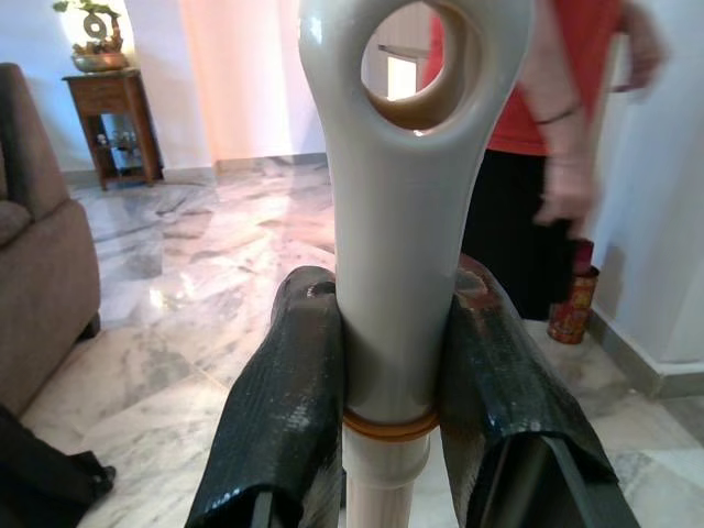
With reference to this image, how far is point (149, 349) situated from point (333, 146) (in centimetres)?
147.2

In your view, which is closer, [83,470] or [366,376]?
[366,376]

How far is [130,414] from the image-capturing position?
44.81 inches

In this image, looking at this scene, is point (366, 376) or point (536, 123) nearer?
point (366, 376)

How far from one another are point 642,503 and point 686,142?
0.736 meters

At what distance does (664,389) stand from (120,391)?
1384 mm

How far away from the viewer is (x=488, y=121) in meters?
0.062

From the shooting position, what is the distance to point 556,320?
127.6cm

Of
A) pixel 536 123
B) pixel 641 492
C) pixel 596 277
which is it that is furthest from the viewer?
pixel 596 277

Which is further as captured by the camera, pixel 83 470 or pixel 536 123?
pixel 83 470

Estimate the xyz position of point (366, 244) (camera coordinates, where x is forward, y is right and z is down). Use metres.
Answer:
(0.069, 0.002, -0.002)

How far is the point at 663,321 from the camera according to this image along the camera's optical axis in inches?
40.79

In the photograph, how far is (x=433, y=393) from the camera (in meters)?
0.087

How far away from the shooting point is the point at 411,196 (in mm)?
63

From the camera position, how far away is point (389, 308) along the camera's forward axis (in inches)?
2.85

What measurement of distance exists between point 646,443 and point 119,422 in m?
1.238

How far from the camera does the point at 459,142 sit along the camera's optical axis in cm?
6.1

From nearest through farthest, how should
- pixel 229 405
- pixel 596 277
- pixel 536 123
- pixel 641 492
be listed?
pixel 229 405, pixel 536 123, pixel 641 492, pixel 596 277

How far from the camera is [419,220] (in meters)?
0.066

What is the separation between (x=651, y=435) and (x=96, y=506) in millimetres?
1213

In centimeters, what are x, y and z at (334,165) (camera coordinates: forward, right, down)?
(6.6, -0.3, -1.4)

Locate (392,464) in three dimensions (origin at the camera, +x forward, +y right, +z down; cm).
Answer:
(9.8, 0.8, 4.5)

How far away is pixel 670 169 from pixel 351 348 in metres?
1.156
